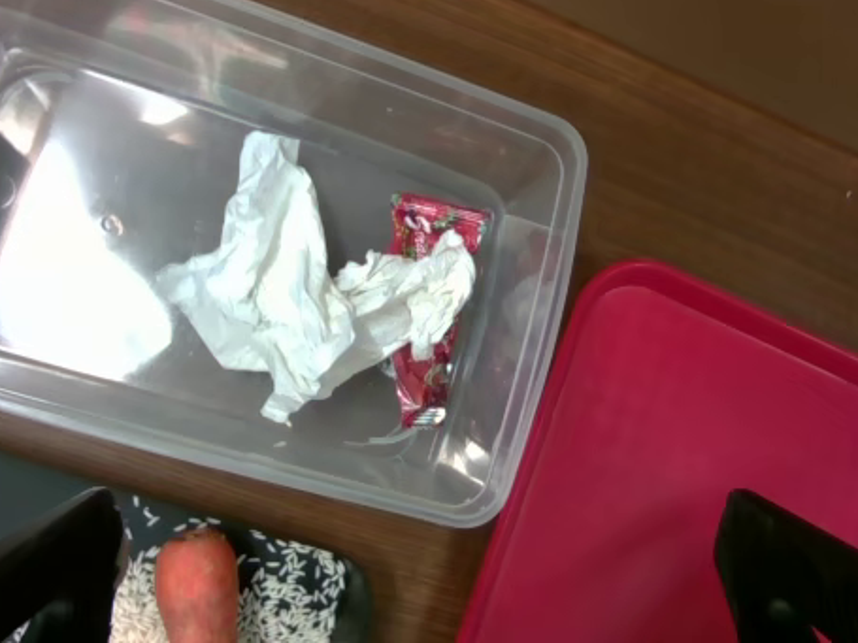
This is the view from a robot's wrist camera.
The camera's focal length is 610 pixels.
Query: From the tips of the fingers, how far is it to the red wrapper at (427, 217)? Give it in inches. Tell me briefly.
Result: Close to 10.4 in.
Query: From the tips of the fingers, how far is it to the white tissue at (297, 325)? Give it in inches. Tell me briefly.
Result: Close to 8.6 in.
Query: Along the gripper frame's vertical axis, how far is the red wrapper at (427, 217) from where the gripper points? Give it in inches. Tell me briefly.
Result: You'd move 1.4 in down.
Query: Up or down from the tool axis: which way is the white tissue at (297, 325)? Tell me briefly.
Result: Shift down.
